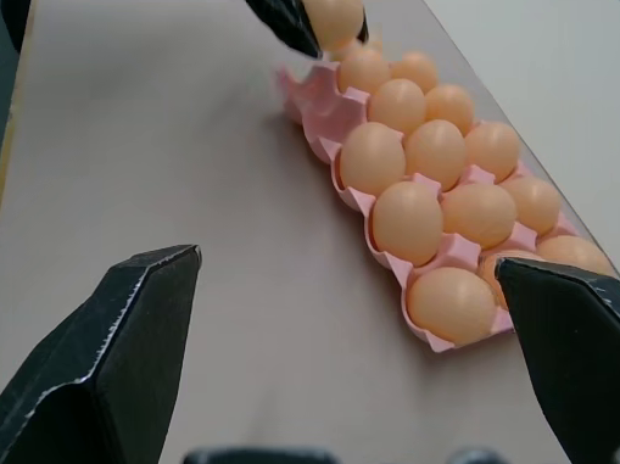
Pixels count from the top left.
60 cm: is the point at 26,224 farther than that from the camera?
no

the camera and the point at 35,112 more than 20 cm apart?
yes

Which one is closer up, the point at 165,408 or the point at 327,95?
That's the point at 165,408.

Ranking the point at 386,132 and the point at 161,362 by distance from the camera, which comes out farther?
That would be the point at 386,132.

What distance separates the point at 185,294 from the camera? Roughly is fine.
That's 9 cm.

